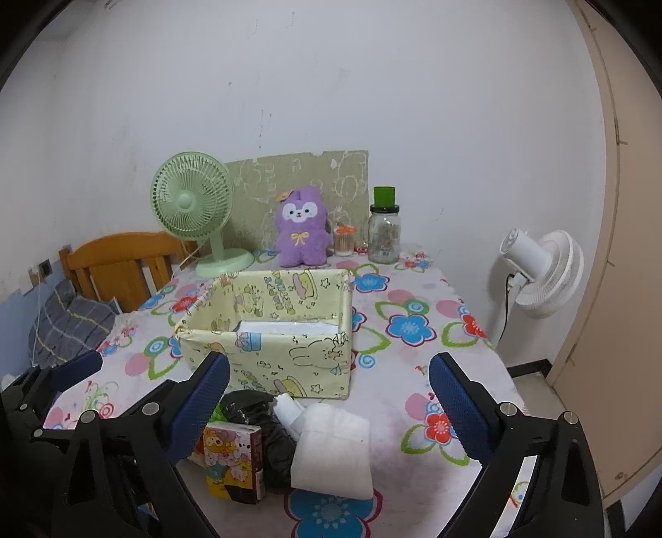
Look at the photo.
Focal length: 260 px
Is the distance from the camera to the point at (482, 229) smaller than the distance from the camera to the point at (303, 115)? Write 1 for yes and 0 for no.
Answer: 0
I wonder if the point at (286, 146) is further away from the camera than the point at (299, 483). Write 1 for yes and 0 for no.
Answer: 1
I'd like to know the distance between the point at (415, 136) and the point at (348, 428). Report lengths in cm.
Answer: 71.0 centimeters
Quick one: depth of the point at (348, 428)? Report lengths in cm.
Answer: 21.0 centimeters
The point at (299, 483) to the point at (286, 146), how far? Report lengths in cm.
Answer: 72.8 centimeters
